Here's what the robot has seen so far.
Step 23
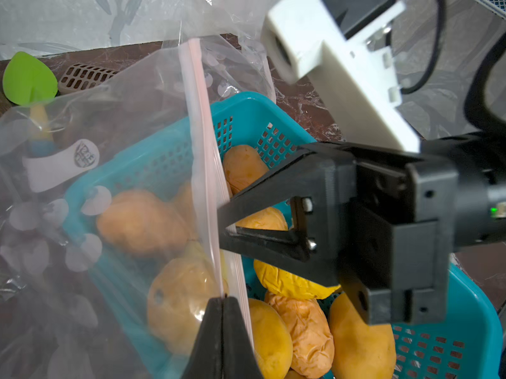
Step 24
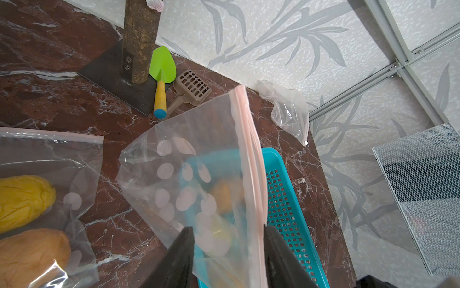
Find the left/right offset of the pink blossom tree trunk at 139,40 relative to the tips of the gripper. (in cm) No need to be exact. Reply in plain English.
Probably 16 cm to the left.
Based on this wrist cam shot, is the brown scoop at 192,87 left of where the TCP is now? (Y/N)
Y
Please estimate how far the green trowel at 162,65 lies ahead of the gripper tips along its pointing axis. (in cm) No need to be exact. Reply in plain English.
Approx. 40 cm.
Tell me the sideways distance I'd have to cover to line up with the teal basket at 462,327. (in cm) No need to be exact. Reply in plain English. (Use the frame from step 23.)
Probably 23 cm to the right.
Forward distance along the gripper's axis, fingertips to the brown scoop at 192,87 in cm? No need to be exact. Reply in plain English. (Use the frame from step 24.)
Approximately 39 cm.
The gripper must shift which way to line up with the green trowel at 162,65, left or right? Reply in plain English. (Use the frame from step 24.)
The answer is left.
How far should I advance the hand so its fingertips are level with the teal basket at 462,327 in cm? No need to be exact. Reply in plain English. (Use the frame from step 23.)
Around 6 cm to go.
